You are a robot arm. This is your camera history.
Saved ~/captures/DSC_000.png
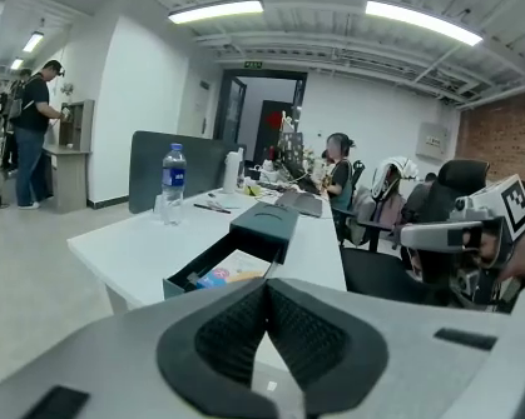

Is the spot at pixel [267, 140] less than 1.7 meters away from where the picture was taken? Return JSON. {"result": false}
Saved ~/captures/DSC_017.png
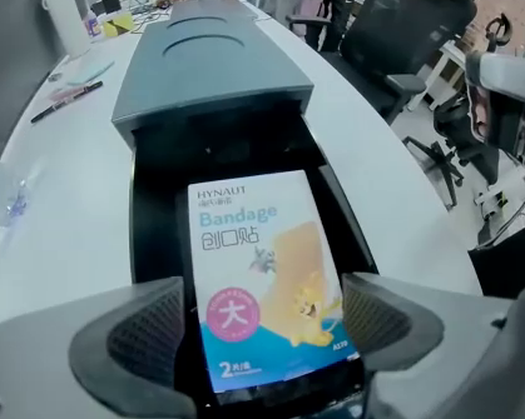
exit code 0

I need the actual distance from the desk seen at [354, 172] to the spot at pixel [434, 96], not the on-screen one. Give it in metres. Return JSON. {"result_m": 2.80}
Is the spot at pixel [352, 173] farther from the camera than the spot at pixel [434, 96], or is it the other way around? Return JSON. {"result": "spot at pixel [434, 96]"}
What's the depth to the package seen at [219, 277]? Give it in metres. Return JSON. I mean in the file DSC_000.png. {"result_m": 0.33}
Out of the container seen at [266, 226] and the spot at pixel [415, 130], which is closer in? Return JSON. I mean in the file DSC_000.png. {"result": "container seen at [266, 226]"}
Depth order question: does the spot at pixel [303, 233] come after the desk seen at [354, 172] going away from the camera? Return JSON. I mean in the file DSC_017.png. {"result": false}
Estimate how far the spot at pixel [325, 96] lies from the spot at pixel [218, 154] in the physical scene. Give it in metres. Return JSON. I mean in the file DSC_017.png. {"result_m": 0.18}
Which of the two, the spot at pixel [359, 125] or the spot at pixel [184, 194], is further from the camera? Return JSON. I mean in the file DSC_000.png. {"result": "spot at pixel [359, 125]"}
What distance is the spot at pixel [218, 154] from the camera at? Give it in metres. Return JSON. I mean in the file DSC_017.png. {"result_m": 0.16}
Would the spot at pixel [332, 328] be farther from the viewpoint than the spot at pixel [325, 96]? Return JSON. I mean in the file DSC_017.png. {"result": false}
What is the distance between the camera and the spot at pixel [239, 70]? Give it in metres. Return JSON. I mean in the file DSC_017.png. {"result_m": 0.13}
